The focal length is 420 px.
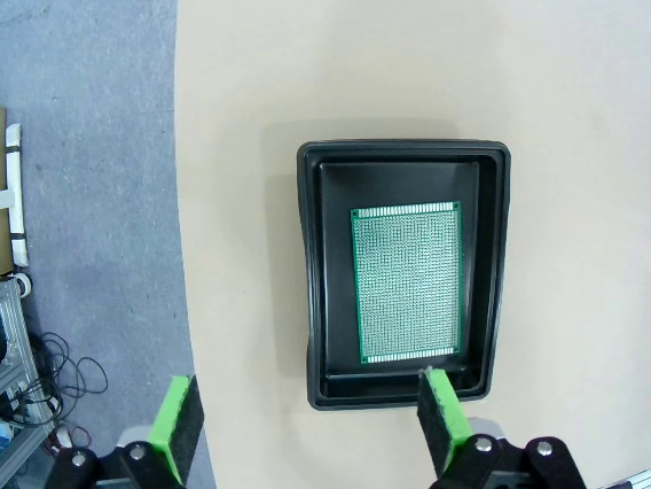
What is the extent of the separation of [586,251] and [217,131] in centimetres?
30.7

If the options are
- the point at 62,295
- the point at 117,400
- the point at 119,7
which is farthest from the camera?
the point at 117,400

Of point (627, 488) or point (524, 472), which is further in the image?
point (627, 488)

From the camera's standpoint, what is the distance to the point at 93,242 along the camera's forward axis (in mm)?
1154

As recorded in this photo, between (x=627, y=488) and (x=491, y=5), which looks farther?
(x=627, y=488)

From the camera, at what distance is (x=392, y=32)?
0.865 feet

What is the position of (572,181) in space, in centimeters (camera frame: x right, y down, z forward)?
(19.7, -5.1, 28.7)

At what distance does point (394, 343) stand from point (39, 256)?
133.1 centimetres

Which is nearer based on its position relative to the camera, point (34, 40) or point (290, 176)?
point (290, 176)

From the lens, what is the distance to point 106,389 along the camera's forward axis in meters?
1.273

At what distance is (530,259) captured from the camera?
0.299 m

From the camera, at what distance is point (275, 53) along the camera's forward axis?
0.871ft

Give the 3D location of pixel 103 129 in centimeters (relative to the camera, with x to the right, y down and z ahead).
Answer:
(-66.1, -35.0, 108.2)

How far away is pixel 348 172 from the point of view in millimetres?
279

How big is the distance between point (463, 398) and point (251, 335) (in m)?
0.169

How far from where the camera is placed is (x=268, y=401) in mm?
320

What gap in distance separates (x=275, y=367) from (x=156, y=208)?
3.156 feet

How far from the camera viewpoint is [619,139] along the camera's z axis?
0.280m

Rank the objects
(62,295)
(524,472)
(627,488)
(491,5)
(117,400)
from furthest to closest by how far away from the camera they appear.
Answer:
(117,400) → (62,295) → (627,488) → (491,5) → (524,472)

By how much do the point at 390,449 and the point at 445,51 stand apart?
327 millimetres

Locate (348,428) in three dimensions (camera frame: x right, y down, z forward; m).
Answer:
(0.021, 0.156, 0.327)

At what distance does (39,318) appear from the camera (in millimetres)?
1216

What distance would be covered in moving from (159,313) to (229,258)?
1035 millimetres
